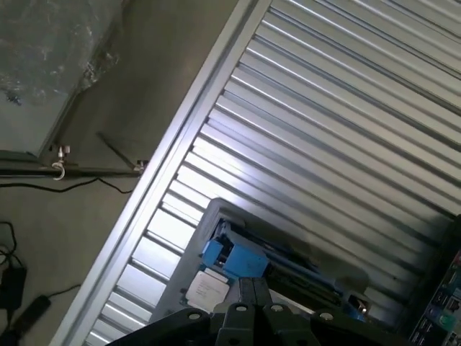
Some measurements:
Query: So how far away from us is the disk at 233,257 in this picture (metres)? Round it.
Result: It's 0.19 m away.
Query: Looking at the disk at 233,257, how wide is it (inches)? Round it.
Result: Roughly 1 in.
